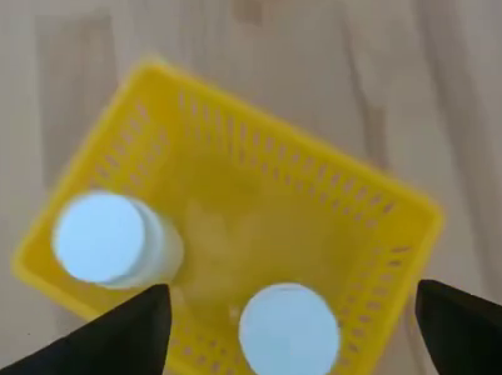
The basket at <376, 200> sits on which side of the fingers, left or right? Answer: Right.
